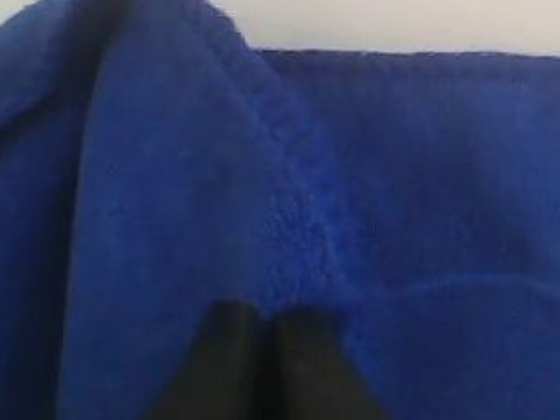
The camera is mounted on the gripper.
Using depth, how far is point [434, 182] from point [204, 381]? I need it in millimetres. Close to 87 millimetres.
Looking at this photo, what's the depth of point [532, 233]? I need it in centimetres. It's about 16.3 centimetres away.
